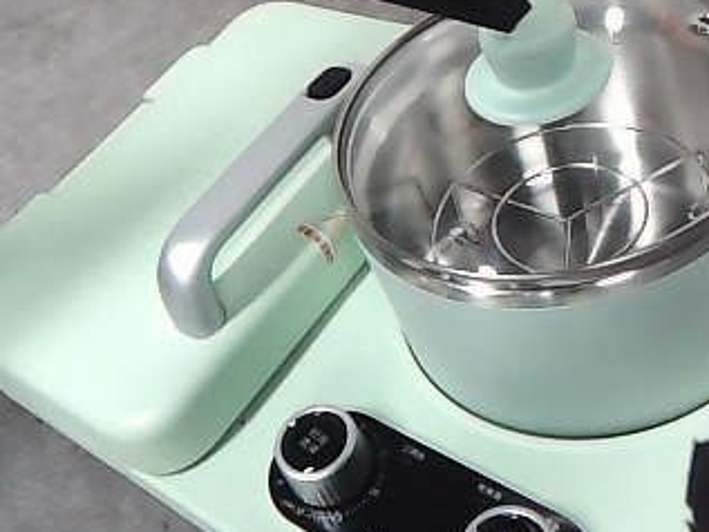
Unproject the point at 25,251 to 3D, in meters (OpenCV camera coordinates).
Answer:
(-0.159, -0.007, 0.485)

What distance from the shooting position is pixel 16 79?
0.772 meters

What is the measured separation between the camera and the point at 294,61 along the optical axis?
0.516m

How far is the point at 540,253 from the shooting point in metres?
0.369

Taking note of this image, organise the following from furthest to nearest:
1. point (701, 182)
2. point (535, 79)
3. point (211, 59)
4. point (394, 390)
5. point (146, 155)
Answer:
point (211, 59) > point (146, 155) > point (394, 390) > point (701, 182) > point (535, 79)

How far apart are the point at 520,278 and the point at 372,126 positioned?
4.18 inches

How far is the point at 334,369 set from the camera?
16.67 inches

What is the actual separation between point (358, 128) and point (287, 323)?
9.2 cm

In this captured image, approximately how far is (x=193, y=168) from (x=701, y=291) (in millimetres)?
255

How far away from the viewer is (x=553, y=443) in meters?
0.372

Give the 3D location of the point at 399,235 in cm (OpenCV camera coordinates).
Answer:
(1.6, -1.1, 36.8)

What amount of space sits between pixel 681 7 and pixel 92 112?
0.462 metres

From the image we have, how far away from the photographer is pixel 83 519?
19.00 inches

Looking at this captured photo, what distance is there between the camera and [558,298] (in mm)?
311

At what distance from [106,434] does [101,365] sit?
1.18 inches

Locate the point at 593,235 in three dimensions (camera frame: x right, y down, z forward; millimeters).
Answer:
(86, -11, 365)

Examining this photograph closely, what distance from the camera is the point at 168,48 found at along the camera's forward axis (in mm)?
734

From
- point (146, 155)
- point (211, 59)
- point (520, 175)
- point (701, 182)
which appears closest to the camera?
point (701, 182)

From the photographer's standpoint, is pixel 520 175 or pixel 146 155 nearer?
pixel 520 175

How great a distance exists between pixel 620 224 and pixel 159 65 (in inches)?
17.78

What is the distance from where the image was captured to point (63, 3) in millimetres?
830

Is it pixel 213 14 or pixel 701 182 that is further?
pixel 213 14
